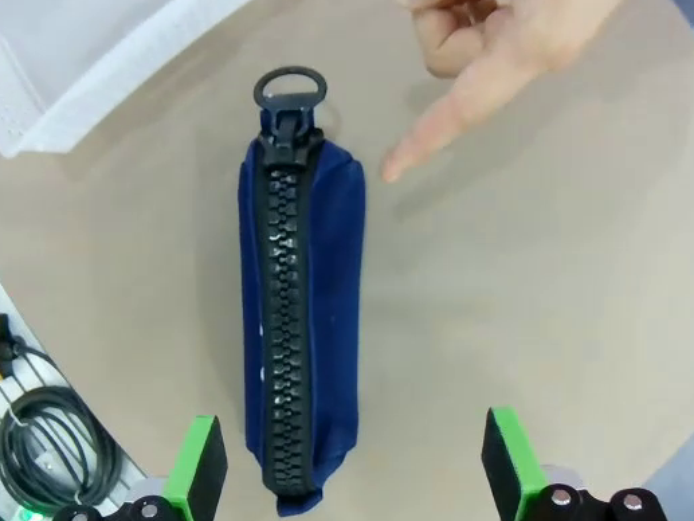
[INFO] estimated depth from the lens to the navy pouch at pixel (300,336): 9.2 in
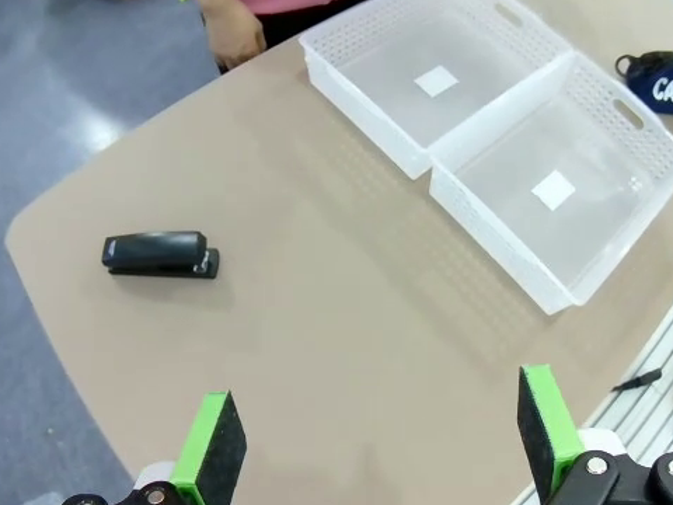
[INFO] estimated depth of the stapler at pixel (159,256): 18.8 in
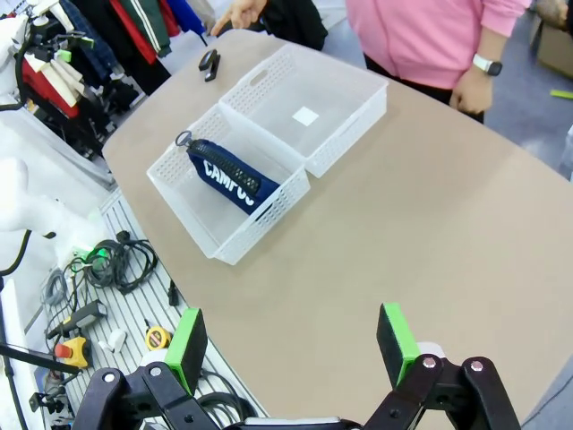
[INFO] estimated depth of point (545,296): 13.8 in
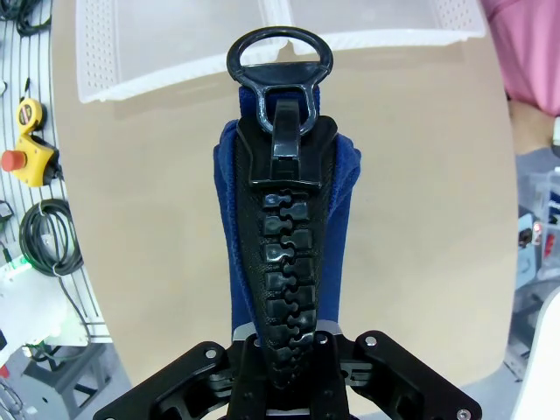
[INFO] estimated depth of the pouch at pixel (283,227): 3.6 in
